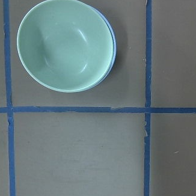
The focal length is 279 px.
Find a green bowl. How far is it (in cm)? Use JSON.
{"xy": [62, 46], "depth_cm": 46.1}
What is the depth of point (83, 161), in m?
0.49
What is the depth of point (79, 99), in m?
0.48
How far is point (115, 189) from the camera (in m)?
0.50
